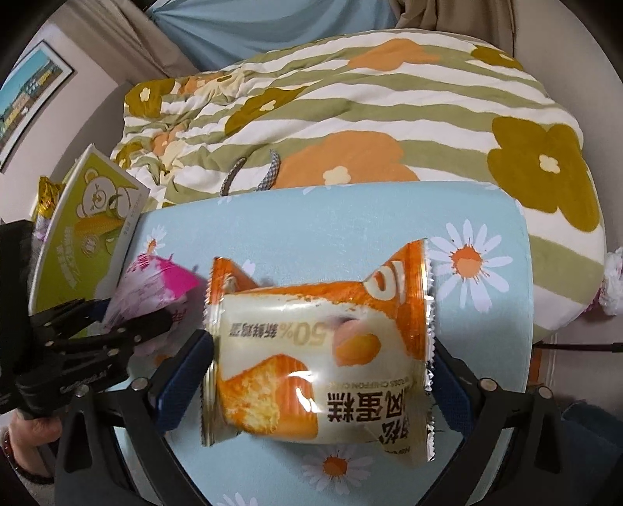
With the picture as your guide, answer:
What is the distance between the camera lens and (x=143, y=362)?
0.17 m

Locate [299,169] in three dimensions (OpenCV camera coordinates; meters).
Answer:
(-0.023, -0.182, 0.428)

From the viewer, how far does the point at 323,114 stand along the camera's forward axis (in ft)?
1.52

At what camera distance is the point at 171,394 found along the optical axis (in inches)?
2.53

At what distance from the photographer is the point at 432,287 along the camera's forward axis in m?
0.12

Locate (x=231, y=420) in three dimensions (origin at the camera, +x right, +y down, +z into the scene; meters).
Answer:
(-0.036, 0.069, 0.086)

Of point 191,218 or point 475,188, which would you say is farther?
point 191,218

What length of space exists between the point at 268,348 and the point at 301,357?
0.57 inches

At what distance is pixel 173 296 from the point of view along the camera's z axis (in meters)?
0.14

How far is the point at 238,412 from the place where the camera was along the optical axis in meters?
0.09

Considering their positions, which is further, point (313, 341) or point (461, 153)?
point (461, 153)

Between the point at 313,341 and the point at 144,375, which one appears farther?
the point at 144,375

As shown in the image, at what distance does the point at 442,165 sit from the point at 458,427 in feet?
1.28

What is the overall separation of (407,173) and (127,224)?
0.42m

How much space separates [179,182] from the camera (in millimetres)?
537

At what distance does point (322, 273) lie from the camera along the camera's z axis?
0.478 feet

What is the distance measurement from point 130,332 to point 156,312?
2.7cm

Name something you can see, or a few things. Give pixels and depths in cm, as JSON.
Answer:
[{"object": "orange chiffon cake packet", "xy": [319, 350], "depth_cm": 8.3}]
